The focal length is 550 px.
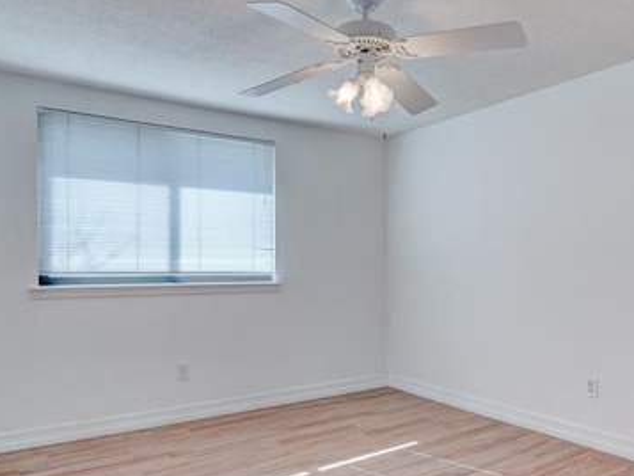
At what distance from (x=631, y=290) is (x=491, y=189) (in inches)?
49.6

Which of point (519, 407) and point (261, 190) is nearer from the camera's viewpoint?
point (519, 407)

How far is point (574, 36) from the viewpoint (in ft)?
8.97

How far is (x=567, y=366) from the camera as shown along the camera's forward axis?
3.31 metres

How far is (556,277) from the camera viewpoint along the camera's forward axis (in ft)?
11.2

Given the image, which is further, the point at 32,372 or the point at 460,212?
the point at 460,212

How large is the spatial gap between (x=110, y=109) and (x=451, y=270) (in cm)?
269

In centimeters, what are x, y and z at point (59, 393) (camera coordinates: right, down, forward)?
(-161, 99, 352)

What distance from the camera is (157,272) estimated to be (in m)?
3.91

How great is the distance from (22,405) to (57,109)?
1.84 m

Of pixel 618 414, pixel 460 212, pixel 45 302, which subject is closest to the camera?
pixel 618 414

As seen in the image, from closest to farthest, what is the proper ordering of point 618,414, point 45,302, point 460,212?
point 618,414
point 45,302
point 460,212

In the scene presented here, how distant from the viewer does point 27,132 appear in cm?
353

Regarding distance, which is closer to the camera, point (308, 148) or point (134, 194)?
point (134, 194)

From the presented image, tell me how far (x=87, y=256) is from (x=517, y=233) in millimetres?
2889

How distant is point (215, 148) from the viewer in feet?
13.8

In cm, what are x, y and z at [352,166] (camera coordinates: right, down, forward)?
(32, -61, 478)

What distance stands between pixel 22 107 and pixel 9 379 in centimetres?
164

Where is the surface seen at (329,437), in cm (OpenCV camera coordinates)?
(9, 130, 345)

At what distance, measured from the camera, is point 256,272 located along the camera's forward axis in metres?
4.32

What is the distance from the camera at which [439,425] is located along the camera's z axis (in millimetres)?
3668

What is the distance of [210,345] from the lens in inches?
159

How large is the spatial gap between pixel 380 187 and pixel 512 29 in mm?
3120
